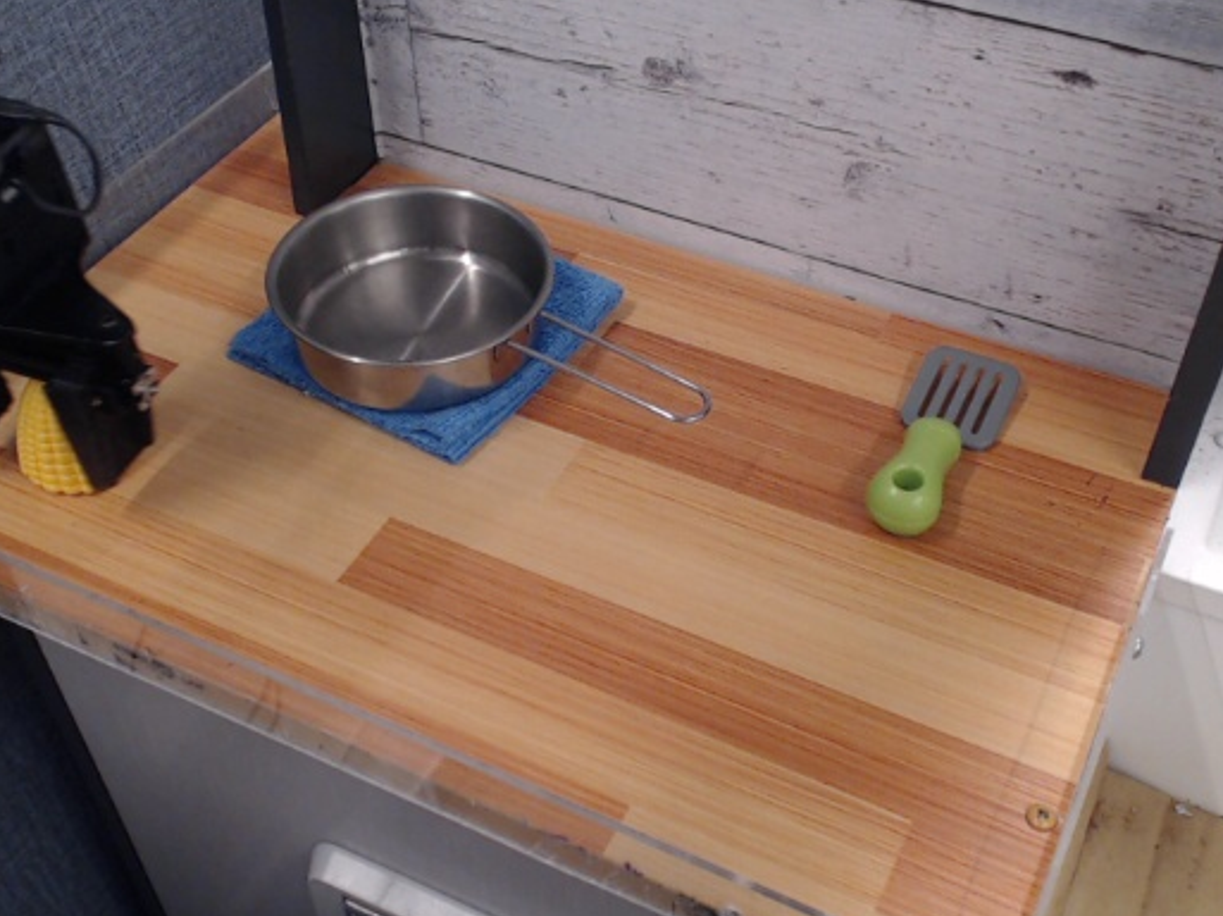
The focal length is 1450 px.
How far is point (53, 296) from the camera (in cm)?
41.9
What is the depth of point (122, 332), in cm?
40.8
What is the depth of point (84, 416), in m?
0.423
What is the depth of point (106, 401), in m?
0.426
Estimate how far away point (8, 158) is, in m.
0.401
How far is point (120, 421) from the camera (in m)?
0.450
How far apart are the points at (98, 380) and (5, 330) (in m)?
0.028
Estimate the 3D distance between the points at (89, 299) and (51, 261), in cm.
2.2
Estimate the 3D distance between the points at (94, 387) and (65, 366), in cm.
1.1
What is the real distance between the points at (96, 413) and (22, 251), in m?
0.050
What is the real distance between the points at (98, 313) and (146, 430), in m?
0.058
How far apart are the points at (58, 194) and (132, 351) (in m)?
0.050
